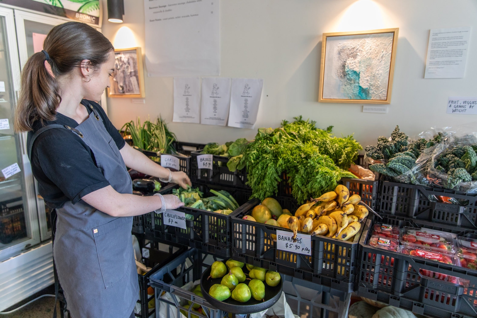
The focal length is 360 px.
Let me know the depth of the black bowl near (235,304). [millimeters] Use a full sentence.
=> The black bowl near (235,304) appears at a camera distance of 1519 mm.
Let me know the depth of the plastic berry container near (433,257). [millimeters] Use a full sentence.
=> The plastic berry container near (433,257) appears at a camera distance of 1370 mm.
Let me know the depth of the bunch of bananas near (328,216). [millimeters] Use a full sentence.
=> The bunch of bananas near (328,216) appears at a camera distance of 1512 mm.
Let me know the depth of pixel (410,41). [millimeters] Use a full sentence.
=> Pixel (410,41) appears at a camera distance of 1873 mm.
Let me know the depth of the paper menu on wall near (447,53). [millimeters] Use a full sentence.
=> The paper menu on wall near (447,53) appears at a camera distance of 1800 mm.
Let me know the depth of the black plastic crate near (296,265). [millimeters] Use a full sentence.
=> The black plastic crate near (296,265) appears at a camera distance of 1519 mm.
